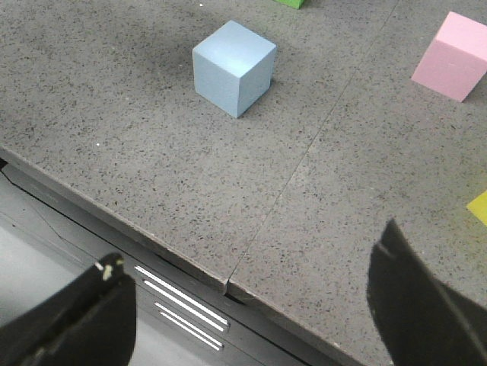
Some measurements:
<question>How far do I shift left or right to line up with the yellow cube? No need to be exact.</question>
<answer>right by 8 inches</answer>
<question>Along the approach axis only, how far from the fingertips to the yellow cube? No need to be exact.</question>
<answer>about 9 inches</answer>
